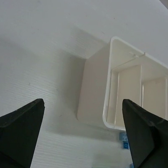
how far is the white three-compartment plastic tray @ [93, 90] off the gripper centerline, left or right? A rough figure will do.
Answer: 8 millimetres to the right.
How far in front of the tool tip does the white three-compartment plastic tray @ [93, 90] sit along the tool axis, ignoring sideways offset?
a) 75 millimetres
b) 9 millimetres
c) 38 millimetres
d) 19 millimetres
Answer: a
